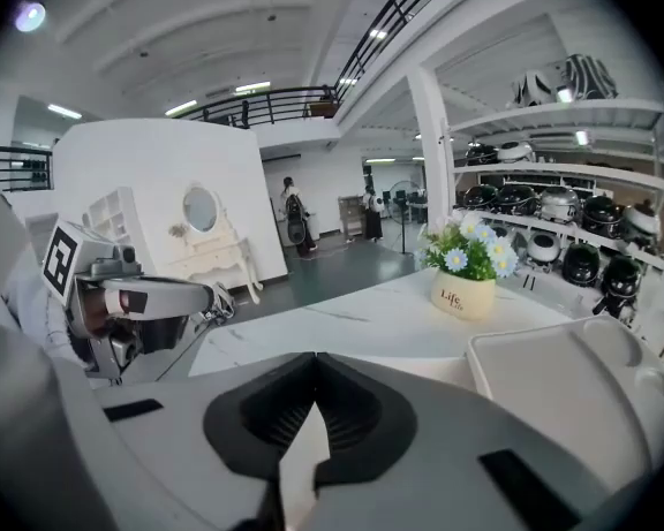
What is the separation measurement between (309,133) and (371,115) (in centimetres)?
140.1

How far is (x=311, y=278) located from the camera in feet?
8.511

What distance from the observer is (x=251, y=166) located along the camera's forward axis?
1.912 m

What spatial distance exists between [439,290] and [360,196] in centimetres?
534.7

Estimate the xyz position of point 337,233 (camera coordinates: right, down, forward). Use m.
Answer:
(0.165, -0.999, 5.350)

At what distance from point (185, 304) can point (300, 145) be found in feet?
15.130

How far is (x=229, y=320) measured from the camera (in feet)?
5.820

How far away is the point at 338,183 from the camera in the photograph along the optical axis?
4.921 m

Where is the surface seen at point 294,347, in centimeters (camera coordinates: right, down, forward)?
(-6.5, 14.6, 28.9)

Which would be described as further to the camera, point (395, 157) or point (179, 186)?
point (395, 157)

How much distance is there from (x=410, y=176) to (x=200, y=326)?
7338 millimetres

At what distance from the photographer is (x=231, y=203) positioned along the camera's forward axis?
76.99 inches

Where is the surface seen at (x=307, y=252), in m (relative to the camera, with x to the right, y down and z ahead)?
(-0.553, -0.286, 3.866)

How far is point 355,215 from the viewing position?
526.5 cm

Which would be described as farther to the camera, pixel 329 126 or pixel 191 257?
pixel 329 126

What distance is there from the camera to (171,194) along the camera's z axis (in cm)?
162.0

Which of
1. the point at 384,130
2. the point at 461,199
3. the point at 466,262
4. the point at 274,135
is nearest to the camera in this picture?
the point at 466,262

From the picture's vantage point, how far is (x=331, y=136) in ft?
10.918

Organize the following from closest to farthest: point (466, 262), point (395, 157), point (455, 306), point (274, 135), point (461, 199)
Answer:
point (466, 262)
point (455, 306)
point (461, 199)
point (274, 135)
point (395, 157)

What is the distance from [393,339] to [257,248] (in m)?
2.298

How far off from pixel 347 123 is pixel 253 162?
2247 mm

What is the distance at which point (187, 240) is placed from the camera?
1832 mm

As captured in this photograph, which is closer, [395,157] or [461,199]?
[461,199]
